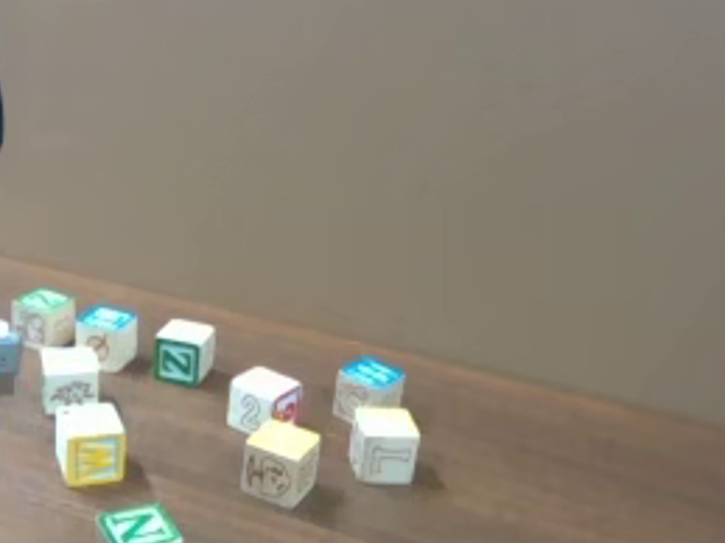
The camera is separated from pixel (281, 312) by 67.6 cm.
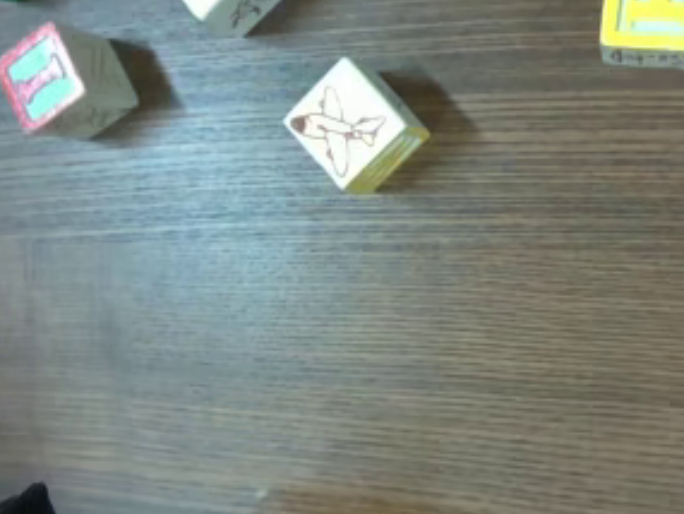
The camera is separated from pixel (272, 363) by 29.3 cm.
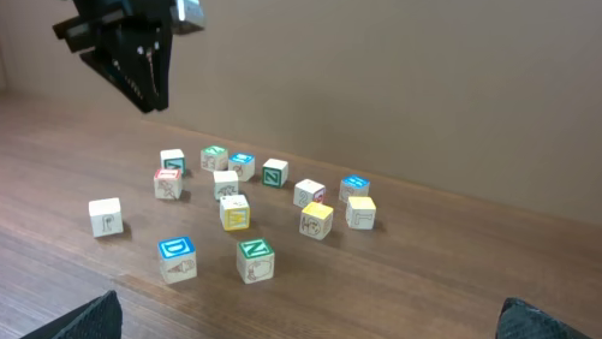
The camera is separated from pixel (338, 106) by 63.1 cm.
